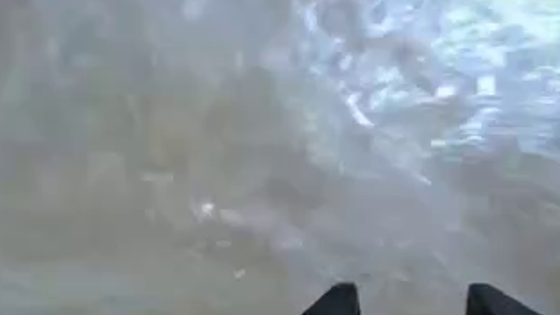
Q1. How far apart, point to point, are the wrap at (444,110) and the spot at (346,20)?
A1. 40 millimetres

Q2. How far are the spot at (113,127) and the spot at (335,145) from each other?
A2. 61 millimetres

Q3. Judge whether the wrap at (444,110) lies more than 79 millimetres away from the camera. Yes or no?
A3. yes

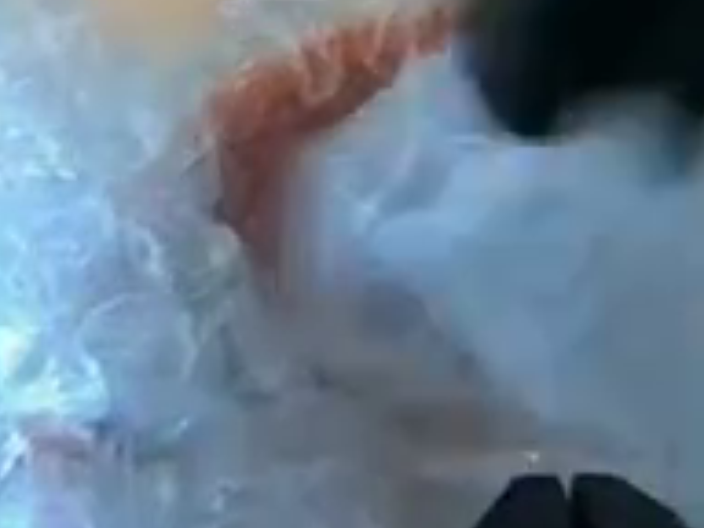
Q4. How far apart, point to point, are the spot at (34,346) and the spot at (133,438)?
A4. 14 millimetres

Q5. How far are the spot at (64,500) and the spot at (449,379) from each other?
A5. 39 millimetres

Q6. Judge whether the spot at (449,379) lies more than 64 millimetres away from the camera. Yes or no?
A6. yes

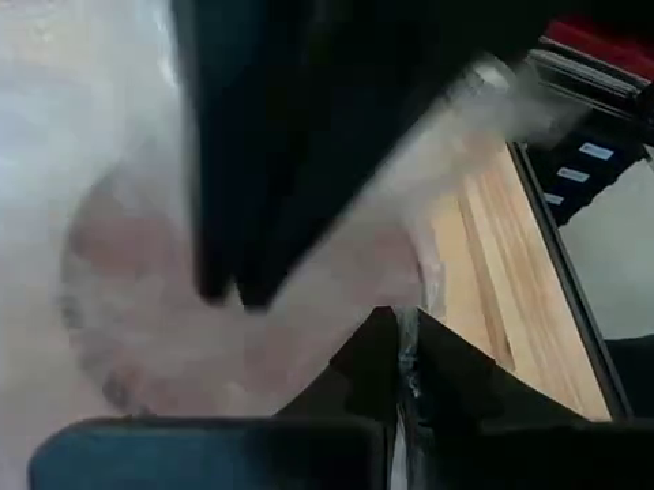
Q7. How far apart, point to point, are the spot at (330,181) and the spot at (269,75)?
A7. 24 millimetres

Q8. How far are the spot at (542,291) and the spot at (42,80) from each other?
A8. 334 millimetres

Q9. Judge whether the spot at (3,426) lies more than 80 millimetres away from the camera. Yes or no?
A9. yes

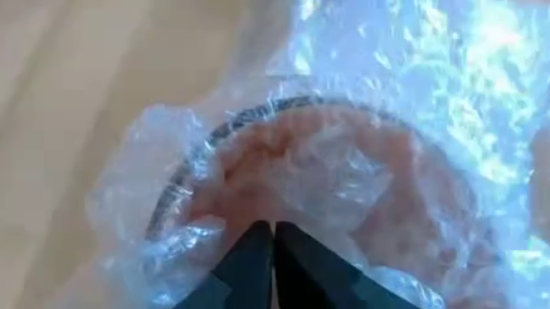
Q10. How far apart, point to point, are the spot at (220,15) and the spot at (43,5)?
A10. 85 millimetres

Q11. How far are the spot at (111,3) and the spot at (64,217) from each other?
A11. 106 millimetres

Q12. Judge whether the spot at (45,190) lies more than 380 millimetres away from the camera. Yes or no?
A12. no

